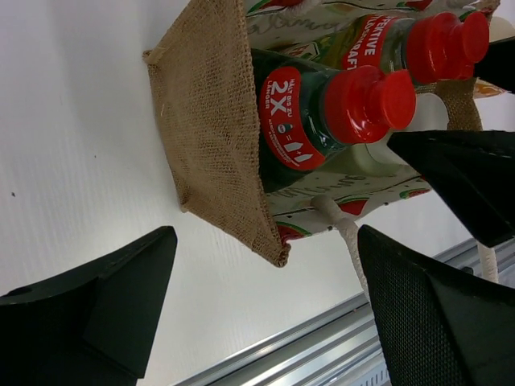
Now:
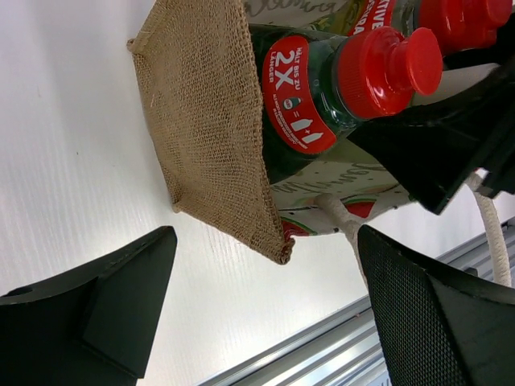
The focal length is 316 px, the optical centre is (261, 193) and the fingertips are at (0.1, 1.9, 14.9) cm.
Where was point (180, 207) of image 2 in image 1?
[188, 207]
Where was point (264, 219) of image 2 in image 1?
[263, 227]
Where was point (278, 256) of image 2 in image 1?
[276, 260]
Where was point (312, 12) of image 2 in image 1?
[317, 29]
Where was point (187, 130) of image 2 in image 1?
[193, 141]
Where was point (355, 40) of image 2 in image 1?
[340, 77]
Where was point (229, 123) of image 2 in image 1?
[229, 141]
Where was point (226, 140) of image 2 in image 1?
[227, 154]
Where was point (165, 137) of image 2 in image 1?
[173, 145]
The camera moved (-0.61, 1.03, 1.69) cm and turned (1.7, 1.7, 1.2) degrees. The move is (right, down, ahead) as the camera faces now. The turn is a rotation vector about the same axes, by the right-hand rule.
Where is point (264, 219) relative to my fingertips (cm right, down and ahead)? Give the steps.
Same point in image 1: (263, 227)
Lens distortion: small
With the camera's turn undone = (263, 227) rotated by (-1.7, -1.7, -1.2) degrees = (254, 237)
Disparity in y = 237 - 219 = 18 px
Pixels from centre = 237 - 193 = 44 px
Depth = (focal length · move down - pixels from centre · move ahead) / disparity = (316 · 1.03 - 44 · 1.69) / 18 = (325.48 - 74.36) / 18 = 251.12 / 18 = 14.0 cm
Right of the camera = (x - centre x) · depth / focal length = (264 - 261) · 14.0 / 316 = 0.1 cm
Down from the camera = (y - centre y) · depth / focal length = (219 - 193) · 14.0 / 316 = 1.2 cm
Offset = (right, down, depth) - fingertips = (0.1, 1.2, 14.0) - (0.1, 1.9, 14.9) = (0.0, -0.7, -0.9) cm
Would the fingertips close on that exact spot? maybe
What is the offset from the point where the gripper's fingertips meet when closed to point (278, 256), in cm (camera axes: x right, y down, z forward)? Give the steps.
Same point in image 1: (276, 260)
Lens distortion: small
With the camera's turn undone = (276, 260) rotated by (-1.7, -1.7, -1.2) degrees = (268, 270)
Disparity in y = 270 - 256 = 14 px
Pixels from centre = 270 - 193 = 77 px
Depth = (focal length · move down - pixels from centre · move ahead) / disparity = (316 · 1.03 - 77 · 1.69) / 14 = (325.48 - 130.13) / 14 = 195.35 / 14 = 14.0 cm
Right of the camera = (x - centre x) · depth / focal length = (278 - 261) · 14.0 / 316 = 0.8 cm
Down from the camera = (y - centre y) · depth / focal length = (256 - 193) · 14.0 / 316 = 2.8 cm
Offset = (right, down, depth) - fingertips = (0.8, 2.8, 14.0) - (0.1, 1.9, 14.9) = (0.7, 0.9, -0.9) cm
Would the fingertips close on that exact spot? yes
